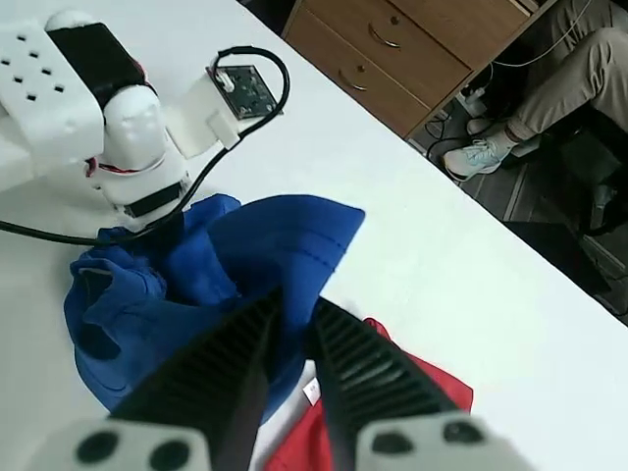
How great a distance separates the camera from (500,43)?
3.991 ft

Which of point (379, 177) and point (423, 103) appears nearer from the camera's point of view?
point (379, 177)

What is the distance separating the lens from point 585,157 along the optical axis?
1.898 m

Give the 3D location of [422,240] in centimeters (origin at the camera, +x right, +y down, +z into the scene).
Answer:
(10.8, 0.5, 48.2)

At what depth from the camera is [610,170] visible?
1864 mm

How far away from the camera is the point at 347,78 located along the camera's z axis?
153.3 cm

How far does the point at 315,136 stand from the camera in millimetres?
478

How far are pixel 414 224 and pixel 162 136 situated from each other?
1.089 feet

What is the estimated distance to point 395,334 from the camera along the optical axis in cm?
42.3

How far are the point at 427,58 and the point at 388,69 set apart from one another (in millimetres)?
137

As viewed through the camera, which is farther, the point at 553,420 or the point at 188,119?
the point at 553,420

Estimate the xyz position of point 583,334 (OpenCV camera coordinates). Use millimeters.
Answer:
(309, 117, 527)

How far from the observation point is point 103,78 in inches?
6.83

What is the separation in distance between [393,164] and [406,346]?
208 millimetres

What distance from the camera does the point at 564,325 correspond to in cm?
51.9

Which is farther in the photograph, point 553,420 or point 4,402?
point 553,420

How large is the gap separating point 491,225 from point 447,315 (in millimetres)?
144

